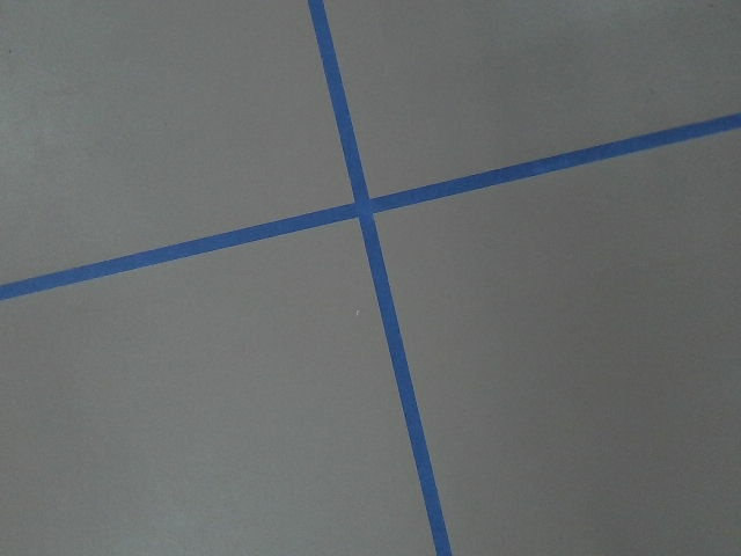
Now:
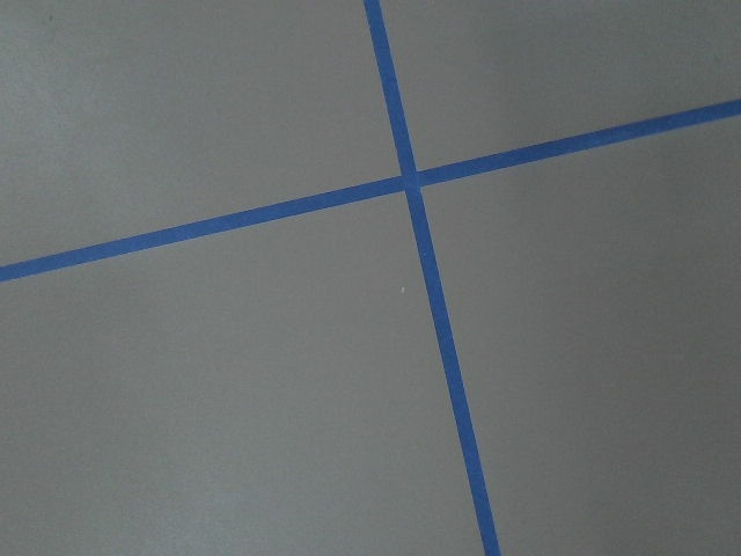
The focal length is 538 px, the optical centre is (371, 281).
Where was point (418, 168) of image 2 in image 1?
[371, 195]
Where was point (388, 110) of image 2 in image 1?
[341, 140]
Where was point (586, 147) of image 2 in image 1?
[530, 175]
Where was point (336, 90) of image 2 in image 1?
[290, 121]
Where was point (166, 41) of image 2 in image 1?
[123, 73]
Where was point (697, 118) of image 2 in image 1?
[634, 147]
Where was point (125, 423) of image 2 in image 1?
[85, 448]
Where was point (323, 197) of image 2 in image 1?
[279, 224]
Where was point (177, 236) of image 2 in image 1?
[136, 264]
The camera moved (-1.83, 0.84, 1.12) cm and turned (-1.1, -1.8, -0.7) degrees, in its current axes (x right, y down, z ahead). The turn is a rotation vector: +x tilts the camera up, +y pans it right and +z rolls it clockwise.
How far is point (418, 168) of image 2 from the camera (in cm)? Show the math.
Same point in image 1: (371, 195)
Lens distortion: small
Corrected for the turn = (371, 195) rotated by (1.1, 1.8, 0.7) degrees = (389, 184)
Shift in x = 389 − 418 = -29 px
Pixels from centre = 389 − 371 = 18 px
Depth = (focal length × move right − pixels from centre × move ahead) ÷ shift = (538 × (-1.83) − 18 × 1.12) ÷ (-29) = (-984.54 − 20.16) ÷ (-29) = -1004.7 ÷ (-29) = 34.6 cm
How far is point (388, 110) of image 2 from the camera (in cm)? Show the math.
Same point in image 1: (341, 140)
Lens distortion: small
Corrected for the turn = (341, 140) rotated by (1.1, 1.8, 0.7) degrees = (360, 129)
Shift in x = 360 − 388 = -28 px
Pixels from centre = 360 − 371 = -11 px
Depth = (focal length × move right − pixels from centre × move ahead) ÷ shift = (538 × (-1.83) − (-11) × 1.12) ÷ (-28) = (-984.54 − (-12.32)) ÷ (-28) = -972.22 ÷ (-28) = 34.7 cm
